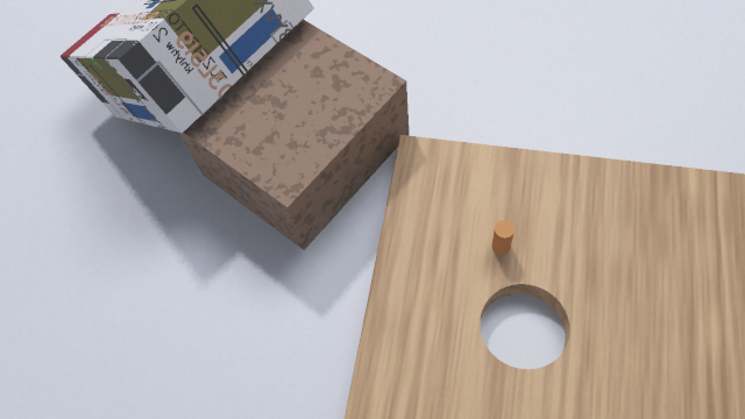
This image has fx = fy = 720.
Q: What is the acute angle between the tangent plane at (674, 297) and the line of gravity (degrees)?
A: 90°
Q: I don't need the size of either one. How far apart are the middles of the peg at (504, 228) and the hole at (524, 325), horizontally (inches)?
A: 1.2 inches
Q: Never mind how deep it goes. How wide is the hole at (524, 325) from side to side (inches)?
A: 1.1 inches
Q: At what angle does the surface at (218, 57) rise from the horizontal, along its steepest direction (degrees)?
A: 55°
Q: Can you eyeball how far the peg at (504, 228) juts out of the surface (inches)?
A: 0.5 inches
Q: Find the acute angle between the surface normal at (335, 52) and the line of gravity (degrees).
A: 0°
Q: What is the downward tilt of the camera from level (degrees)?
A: 62°
